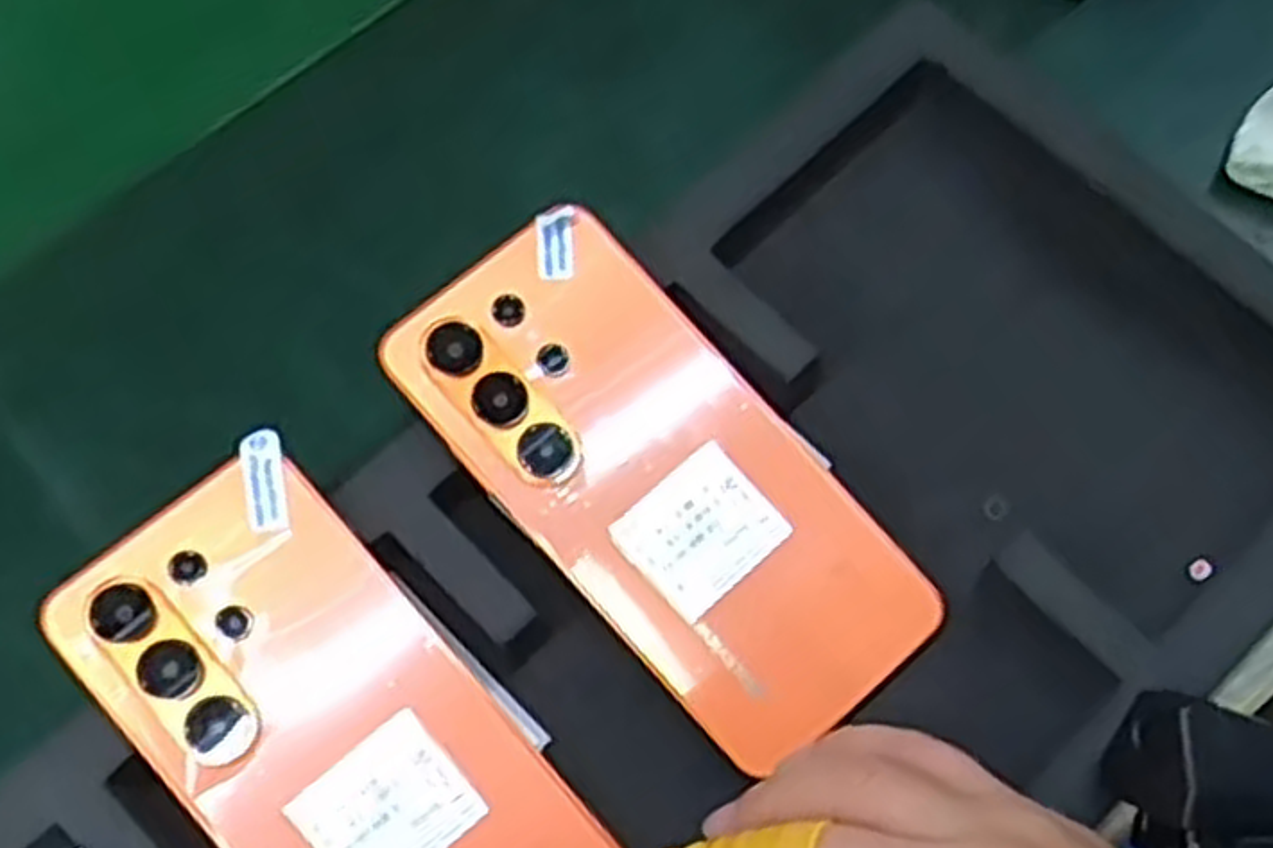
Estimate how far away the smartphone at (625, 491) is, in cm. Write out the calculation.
Edge pixels: (469, 267), (864, 701)
Physical span across the view ~ 17.1 cm
Span in the image = sqrt((864 - 469)**2 + (701 - 267)**2) = 587 px
Focal length ~ 1200 px
Distance from the camera = focal length * physical span / span in the image = 1200 * 17.1 / 587 = 35.0 cm
